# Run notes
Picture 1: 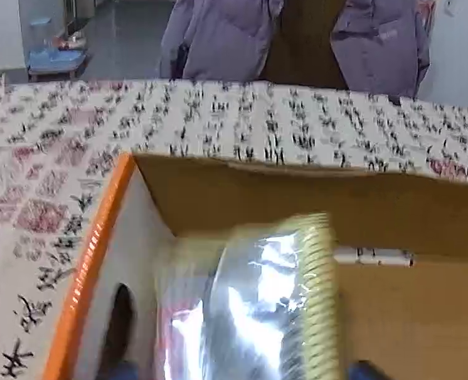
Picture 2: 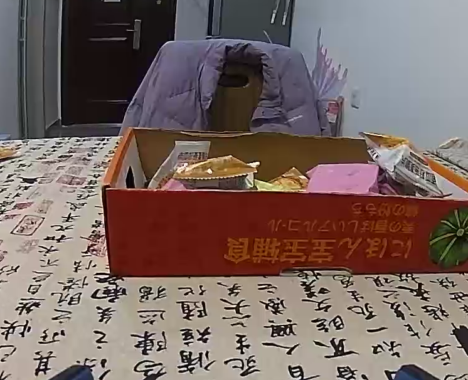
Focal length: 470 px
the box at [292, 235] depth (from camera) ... 34.6 cm.
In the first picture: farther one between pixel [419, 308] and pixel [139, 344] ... Pixel [419, 308].
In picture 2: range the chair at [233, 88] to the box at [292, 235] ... 108.5 cm.
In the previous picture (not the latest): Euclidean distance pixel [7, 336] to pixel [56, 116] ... 28.6 cm.
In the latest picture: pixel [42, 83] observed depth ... 393.8 cm.
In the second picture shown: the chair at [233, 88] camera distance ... 137.7 cm.
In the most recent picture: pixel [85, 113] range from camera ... 472.8 cm.
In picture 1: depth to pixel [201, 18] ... 101.2 cm.
